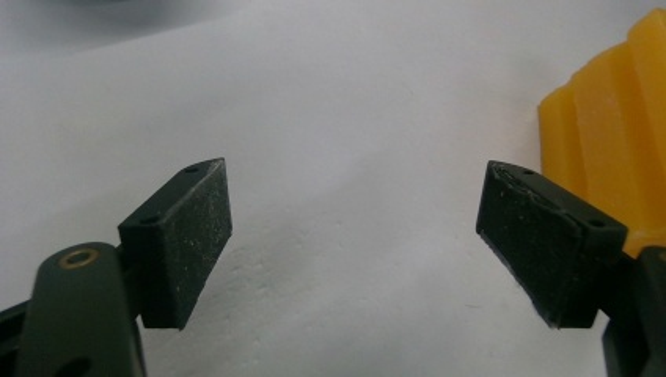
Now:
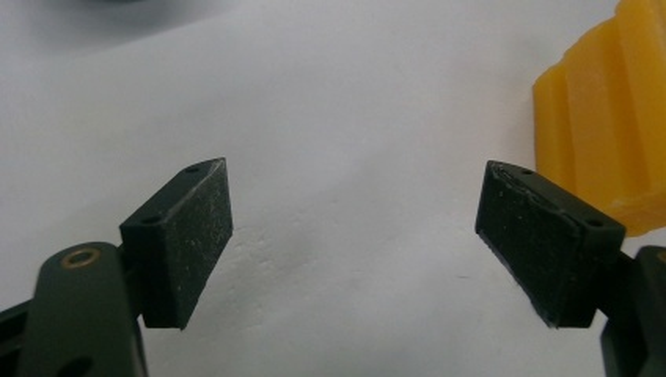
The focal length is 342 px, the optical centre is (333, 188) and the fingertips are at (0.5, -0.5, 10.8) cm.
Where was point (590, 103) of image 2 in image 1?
[603, 129]
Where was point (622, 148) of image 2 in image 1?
[642, 177]
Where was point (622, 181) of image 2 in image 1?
[643, 211]
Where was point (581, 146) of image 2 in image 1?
[594, 172]
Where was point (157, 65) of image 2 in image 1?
[152, 66]
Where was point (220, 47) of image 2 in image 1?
[220, 51]
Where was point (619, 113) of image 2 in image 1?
[637, 141]
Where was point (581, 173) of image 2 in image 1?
[595, 198]
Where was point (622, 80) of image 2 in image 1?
[639, 107]
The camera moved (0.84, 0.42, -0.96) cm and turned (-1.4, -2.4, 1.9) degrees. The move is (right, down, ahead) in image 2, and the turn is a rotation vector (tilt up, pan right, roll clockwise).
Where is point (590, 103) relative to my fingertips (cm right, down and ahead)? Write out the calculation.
In image 1: (603, 129)
Lens distortion: small
Without the rotation = (603, 129) rotated by (1.4, 2.4, -1.9) degrees = (626, 109)
Disparity in x = 626 - 590 = 36 px
Pixels from centre = 626 - 333 = 293 px
Depth = (focal length × move right - pixels from centre × move ahead) / disparity = (342 × 0.84 - 293 × (-0.96)) / 36 = (287.28 - (-281.28)) / 36 = 568.56 / 36 = 15.8 cm
Right of the camera = (x - centre x) × depth / focal length = (590 - 333) × 15.8 / 342 = 11.9 cm
Down from the camera = (y - centre y) × depth / focal length = (103 - 188) × 15.8 / 342 = -3.9 cm
Offset = (right, down, depth) - fingertips = (11.9, -3.9, 15.8) - (0.5, -0.5, 10.8) = (11.4, -3.4, 5.0) cm
If I closed now, would that point be between the fingertips? no
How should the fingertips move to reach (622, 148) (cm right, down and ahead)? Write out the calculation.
In image 1: (642, 177)
Lens distortion: small
Without the rotation = (642, 177) rotated by (1.4, 2.4, -1.9) degrees = (669, 157)
Disparity in x = 669 - 622 = 47 px
Pixels from centre = 669 - 333 = 336 px
Depth = (focal length × move right - pixels from centre × move ahead) / disparity = (342 × 0.84 - 336 × (-0.96)) / 47 = (287.28 - (-322.56)) / 47 = 609.84 / 47 = 13.0 cm
Right of the camera = (x - centre x) × depth / focal length = (622 - 333) × 13.0 / 342 = 11.0 cm
Down from the camera = (y - centre y) × depth / focal length = (148 - 188) × 13.0 / 342 = -1.5 cm
Offset = (right, down, depth) - fingertips = (11.0, -1.5, 13.0) - (0.5, -0.5, 10.8) = (10.5, -1.0, 2.2) cm
If I closed now, would that point be between the fingertips? no
